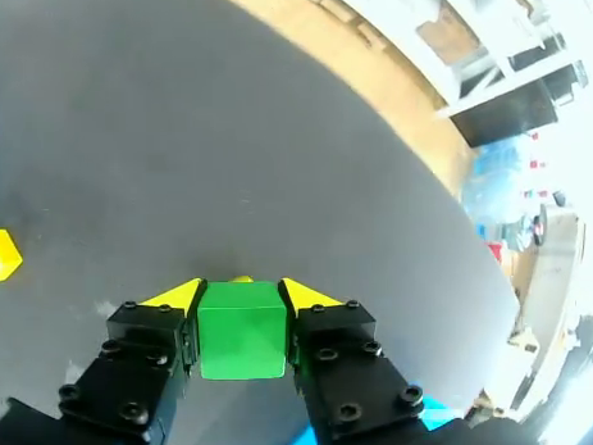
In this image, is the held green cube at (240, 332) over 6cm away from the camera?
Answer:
yep
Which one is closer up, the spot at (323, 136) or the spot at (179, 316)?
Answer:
the spot at (179, 316)
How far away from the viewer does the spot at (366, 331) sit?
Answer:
about 8.2cm
